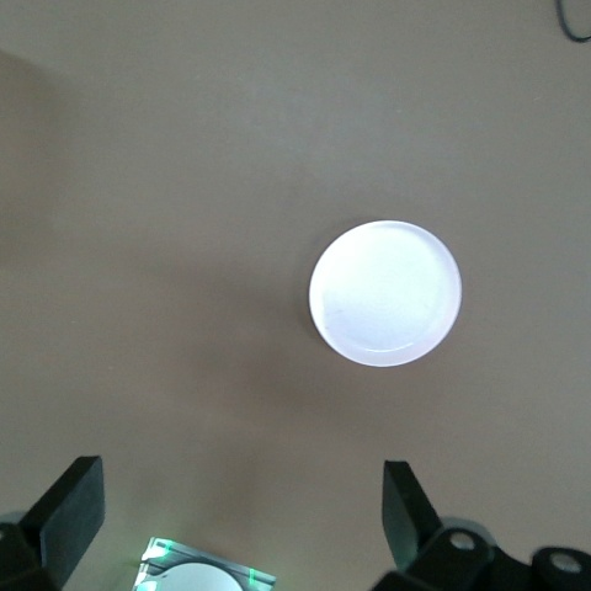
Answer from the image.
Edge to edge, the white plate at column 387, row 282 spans 18.9 cm.
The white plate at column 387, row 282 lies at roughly 60.5 cm from the camera.
